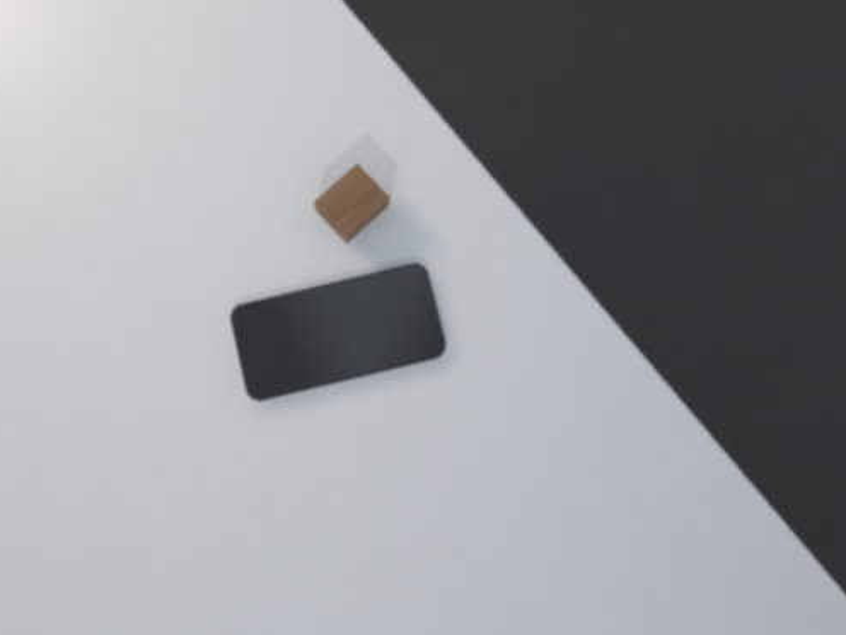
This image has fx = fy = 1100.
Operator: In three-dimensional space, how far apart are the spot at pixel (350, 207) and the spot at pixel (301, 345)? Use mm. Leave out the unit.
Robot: 110
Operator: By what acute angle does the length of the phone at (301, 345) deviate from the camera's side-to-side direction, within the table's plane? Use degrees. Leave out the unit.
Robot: 14
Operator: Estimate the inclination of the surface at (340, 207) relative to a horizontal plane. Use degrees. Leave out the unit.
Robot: 0
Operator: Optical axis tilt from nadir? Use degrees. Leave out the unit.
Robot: 7
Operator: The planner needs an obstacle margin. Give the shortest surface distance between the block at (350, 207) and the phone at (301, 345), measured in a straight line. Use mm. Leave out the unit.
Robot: 27
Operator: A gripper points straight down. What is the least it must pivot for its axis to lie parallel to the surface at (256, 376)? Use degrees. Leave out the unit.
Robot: 90
